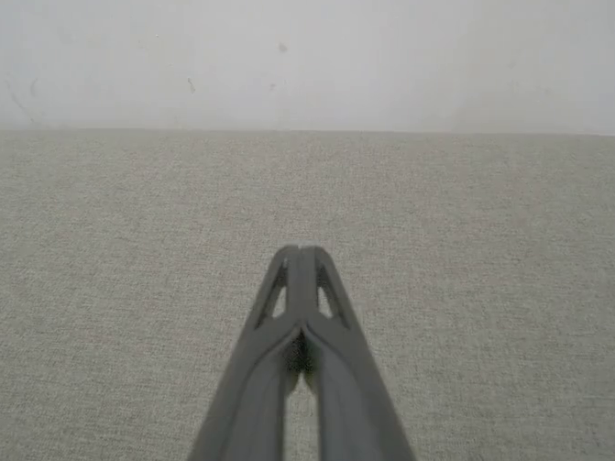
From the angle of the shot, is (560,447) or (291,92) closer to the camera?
(560,447)

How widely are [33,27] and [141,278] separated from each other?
0.48 m

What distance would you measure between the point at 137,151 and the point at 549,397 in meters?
0.39

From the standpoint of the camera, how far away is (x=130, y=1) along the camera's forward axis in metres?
0.54

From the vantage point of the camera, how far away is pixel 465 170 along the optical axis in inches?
14.93

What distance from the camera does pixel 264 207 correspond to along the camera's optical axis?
13.50 inches

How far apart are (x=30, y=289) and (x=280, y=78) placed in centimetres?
39.2

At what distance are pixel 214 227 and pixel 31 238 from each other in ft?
0.44

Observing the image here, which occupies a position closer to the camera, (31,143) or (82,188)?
(82,188)

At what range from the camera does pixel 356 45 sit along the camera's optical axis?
53.4cm

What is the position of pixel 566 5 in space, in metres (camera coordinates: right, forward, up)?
(0.277, 0.480, 0.241)

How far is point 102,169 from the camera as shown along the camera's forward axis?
407mm

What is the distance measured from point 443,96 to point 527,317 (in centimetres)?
37.1

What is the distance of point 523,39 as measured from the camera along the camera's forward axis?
0.51 m

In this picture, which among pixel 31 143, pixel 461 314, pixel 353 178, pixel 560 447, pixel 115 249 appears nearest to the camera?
pixel 560 447

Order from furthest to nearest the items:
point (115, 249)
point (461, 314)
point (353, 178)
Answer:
point (353, 178) → point (115, 249) → point (461, 314)

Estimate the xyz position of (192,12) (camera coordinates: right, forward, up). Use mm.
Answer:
(-138, 541, 261)

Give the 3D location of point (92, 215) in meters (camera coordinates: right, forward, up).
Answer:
(-0.165, 0.346, 0.012)

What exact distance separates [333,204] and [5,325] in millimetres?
227

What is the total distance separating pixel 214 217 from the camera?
1.101 feet

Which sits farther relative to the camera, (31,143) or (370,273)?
(31,143)

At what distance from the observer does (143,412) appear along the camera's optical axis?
218 mm

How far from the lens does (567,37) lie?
1.630 ft
